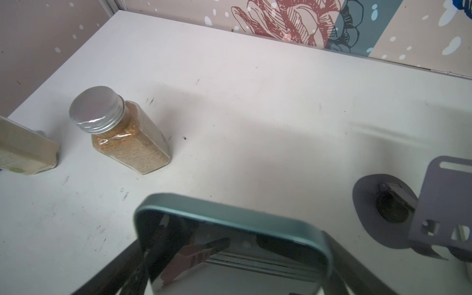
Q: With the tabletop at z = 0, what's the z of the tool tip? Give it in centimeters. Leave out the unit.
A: 12.4
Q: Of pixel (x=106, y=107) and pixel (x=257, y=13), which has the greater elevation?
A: pixel (x=106, y=107)
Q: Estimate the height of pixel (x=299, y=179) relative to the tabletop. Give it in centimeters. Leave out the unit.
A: 0.0
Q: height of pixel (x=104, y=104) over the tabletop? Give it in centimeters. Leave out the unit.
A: 11.4
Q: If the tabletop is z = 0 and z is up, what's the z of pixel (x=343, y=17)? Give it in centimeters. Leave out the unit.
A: 3.6
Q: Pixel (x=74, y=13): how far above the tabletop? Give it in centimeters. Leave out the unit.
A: 1.8
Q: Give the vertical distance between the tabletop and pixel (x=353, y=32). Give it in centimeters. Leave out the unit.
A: 1.6
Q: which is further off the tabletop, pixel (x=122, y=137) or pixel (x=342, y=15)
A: pixel (x=122, y=137)
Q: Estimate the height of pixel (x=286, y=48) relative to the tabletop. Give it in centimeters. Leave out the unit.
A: 0.0
